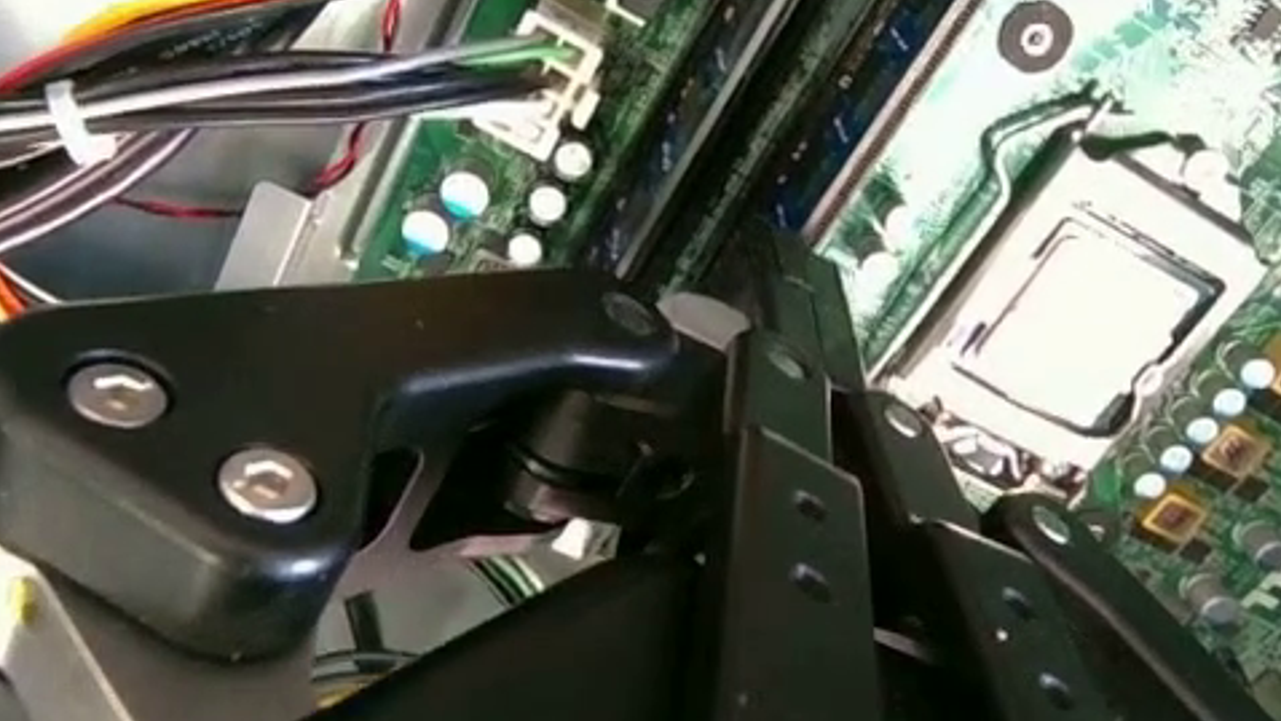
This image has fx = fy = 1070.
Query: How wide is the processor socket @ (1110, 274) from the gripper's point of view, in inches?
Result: Approx. 2.2in
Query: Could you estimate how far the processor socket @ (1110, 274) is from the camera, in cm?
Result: Approx. 18.5cm
